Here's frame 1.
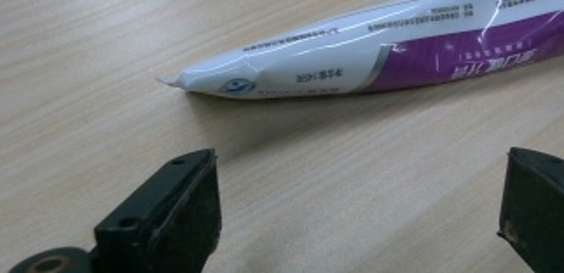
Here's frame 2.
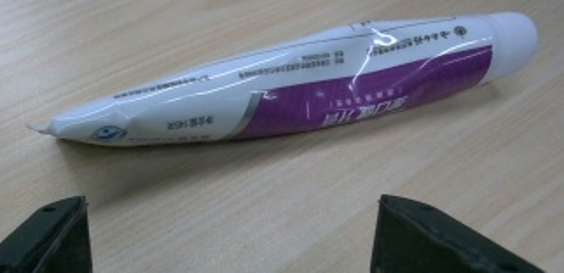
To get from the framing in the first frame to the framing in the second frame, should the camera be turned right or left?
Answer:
right
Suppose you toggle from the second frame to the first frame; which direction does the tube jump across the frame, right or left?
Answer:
right
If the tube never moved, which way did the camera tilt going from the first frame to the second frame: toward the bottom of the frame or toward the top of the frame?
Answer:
toward the top of the frame
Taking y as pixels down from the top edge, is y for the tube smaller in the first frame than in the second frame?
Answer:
yes
